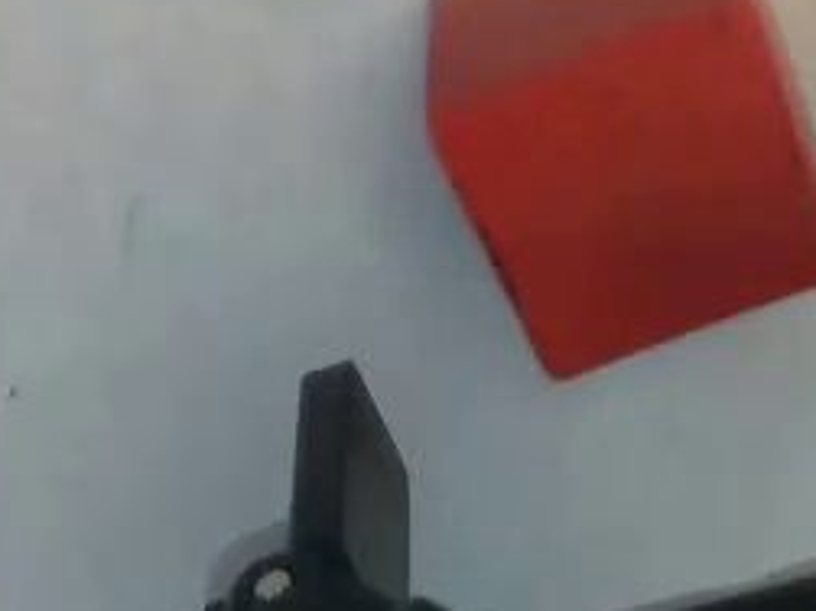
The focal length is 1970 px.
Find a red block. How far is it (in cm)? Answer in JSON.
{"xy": [625, 144], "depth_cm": 28.2}
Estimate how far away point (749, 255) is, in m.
0.292
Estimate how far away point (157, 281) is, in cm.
35.6
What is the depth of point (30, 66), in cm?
33.2
